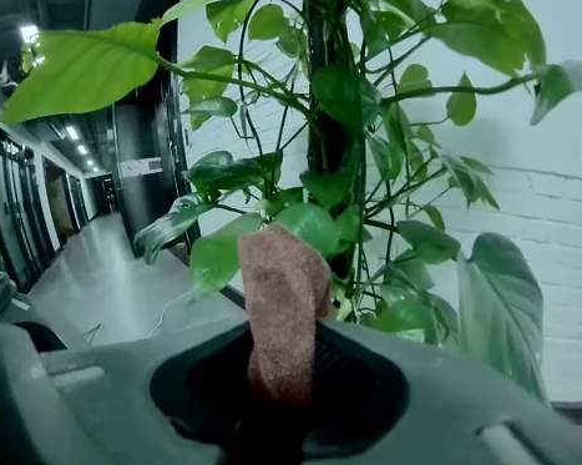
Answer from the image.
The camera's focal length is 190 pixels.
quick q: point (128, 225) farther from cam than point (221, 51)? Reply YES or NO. YES.
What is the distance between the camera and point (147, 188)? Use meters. 2.47 metres.
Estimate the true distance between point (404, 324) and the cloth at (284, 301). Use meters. 0.18 metres.
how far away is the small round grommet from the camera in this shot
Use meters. Small round grommet not visible.
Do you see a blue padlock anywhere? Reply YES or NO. NO.
